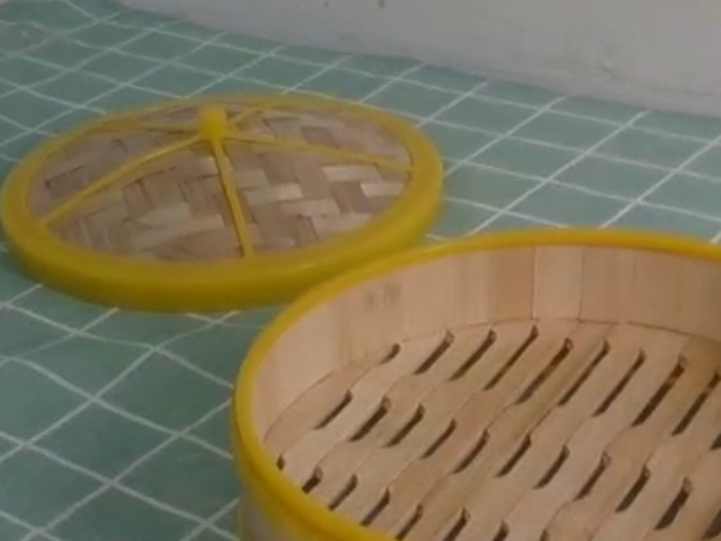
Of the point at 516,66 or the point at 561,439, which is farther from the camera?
the point at 516,66

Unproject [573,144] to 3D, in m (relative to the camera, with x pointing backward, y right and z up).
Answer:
(-0.901, 0.114, 0.068)

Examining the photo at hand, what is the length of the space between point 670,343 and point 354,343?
0.400 feet

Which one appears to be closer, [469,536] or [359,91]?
[469,536]

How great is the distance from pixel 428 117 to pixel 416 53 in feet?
0.280

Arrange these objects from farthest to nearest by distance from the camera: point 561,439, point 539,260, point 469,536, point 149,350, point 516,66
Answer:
point 516,66, point 149,350, point 539,260, point 561,439, point 469,536

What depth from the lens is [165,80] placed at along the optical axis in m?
1.030

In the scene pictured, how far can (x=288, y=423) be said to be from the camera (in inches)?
22.56

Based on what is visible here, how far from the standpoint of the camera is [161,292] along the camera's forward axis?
0.734 m

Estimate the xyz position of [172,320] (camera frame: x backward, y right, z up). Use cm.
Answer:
(-74.2, -8.7, -2.3)

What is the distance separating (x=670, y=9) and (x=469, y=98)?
0.125m

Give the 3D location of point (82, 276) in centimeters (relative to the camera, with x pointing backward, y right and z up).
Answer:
(-74.8, -13.1, -0.2)

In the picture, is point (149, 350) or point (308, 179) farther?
point (308, 179)

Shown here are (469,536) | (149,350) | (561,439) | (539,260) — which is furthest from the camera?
(149,350)

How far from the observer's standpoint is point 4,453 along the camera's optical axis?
2.120 feet

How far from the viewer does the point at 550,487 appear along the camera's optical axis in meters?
0.561

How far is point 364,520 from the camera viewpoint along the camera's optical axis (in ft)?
1.772

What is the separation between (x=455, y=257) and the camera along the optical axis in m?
0.635

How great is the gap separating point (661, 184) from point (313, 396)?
1.049 ft

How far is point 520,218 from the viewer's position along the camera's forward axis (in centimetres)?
82.2

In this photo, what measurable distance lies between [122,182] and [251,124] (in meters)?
0.080

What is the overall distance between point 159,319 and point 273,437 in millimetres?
196

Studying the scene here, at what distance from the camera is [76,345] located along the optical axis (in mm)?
725
